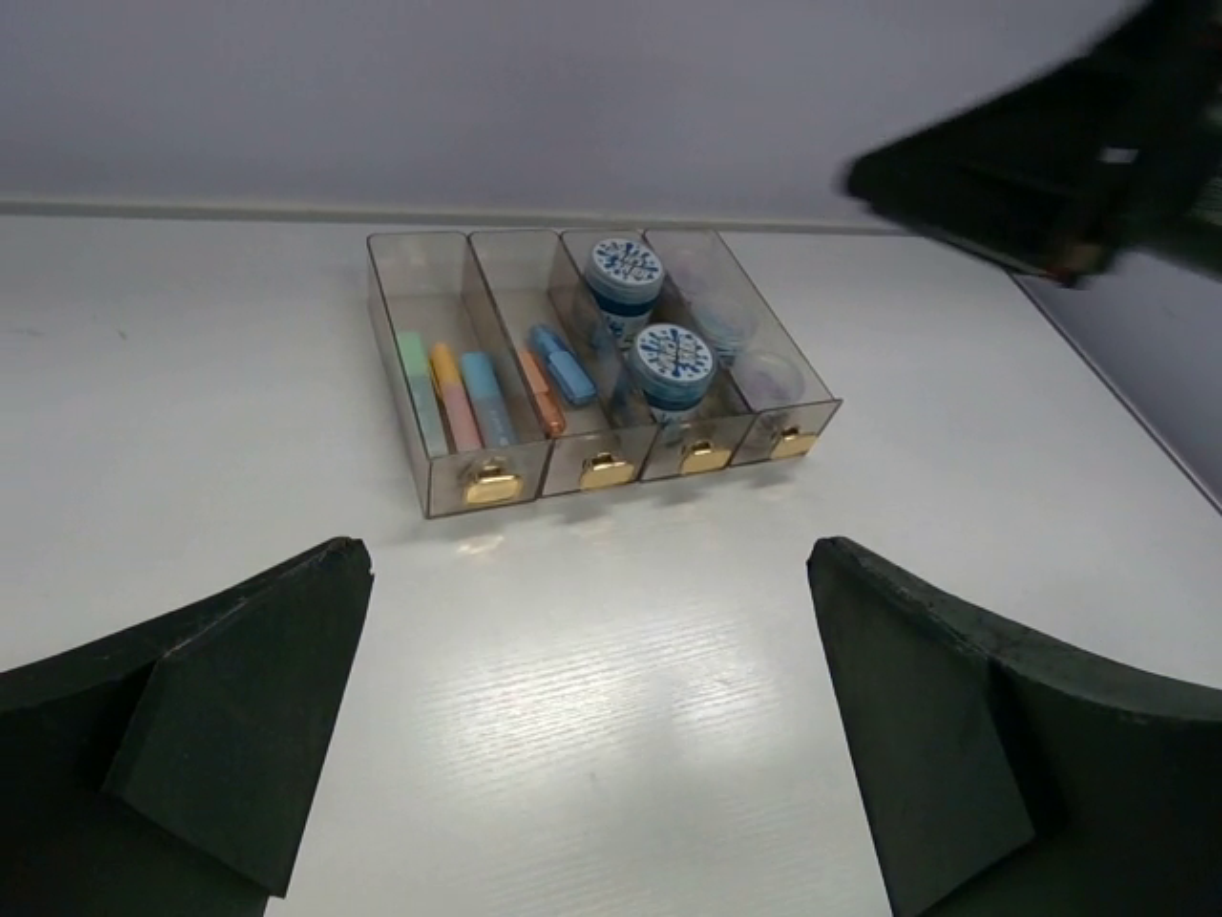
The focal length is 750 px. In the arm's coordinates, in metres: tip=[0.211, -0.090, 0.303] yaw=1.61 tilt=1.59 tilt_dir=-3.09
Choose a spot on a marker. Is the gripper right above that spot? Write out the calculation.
Marker: pixel (447, 381)
Where the gripper would land: (465, 878)
Offset right in the picture ≈ -0.056 m
Offset up in the picture ≈ 0.319 m
Picture right, in the arm's axes = (cos(yaw), sin(yaw)) = (cos(1.61), sin(1.61)) = (-0.039, 0.999)
Picture up, in the arm's axes = (-sin(yaw), cos(yaw)) = (-0.999, -0.039)
Move = offset right × picture right + offset up × picture up = -0.056 × (-0.039, 0.999) + 0.319 × (-0.999, -0.039) = (-0.316, -0.068) m
Goal = tip + move = (0.211, -0.090) + (-0.316, -0.068) = (-0.105, -0.158) m
Length of the move = √((-0.316)² + (-0.068)²) = 0.323 m
Lined up (within 0.02 m)? 0.323 ≥ 0.02, so no
